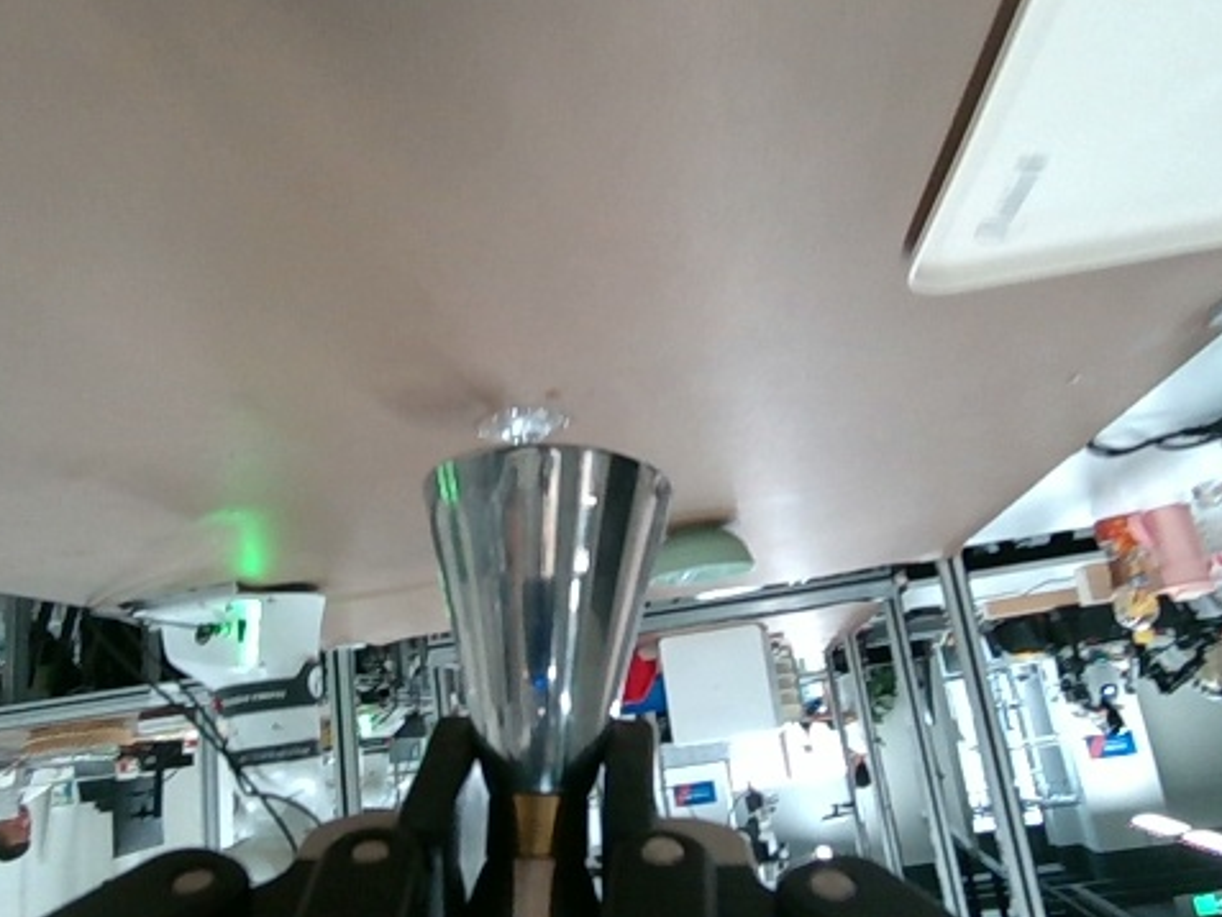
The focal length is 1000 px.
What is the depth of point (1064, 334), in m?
0.712
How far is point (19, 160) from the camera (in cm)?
35.9
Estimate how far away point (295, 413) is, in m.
0.653
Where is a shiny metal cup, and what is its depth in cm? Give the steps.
Pixel: (546, 531)
Endpoints: (538, 446), (595, 738)
Apparent size = √((595 - 538)² + (738 - 446)²) = 298 px
True size ≈ 4.3 cm
Distance from the camera = focal length × true size / apparent size = 1000 × 4.3 / 298 = 14.4 cm
